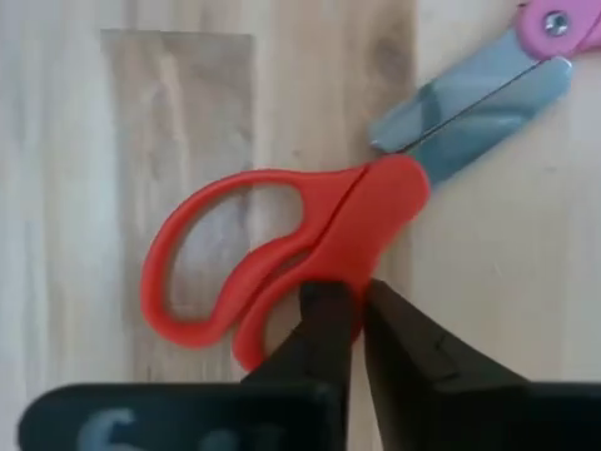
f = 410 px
Question: Does the spot at (192, 219) lie beyond 42 mm of the camera? Yes or no?
Answer: Yes

Question: camera to the spot at (174, 35) distance pls
Use mm. Digits only.
Answer: 101

Question: what is distance of the spot at (502, 152) to the camera
Use mm. Digits only.
Answer: 99

Question: Estimate the camera's range to the spot at (385, 65). Use mm. Digits only.
Answer: 100

Question: From where this photo was taken, how far away is the spot at (69, 51)? Use mm. Digits only.
Answer: 101

Question: I'm checking: the spot at (113, 253) further than 300 mm from the camera? Yes or no?
Answer: No

Question: Work out how far the spot at (110, 287) is from the camera's viewpoint. Use mm. Digits only.
Answer: 103

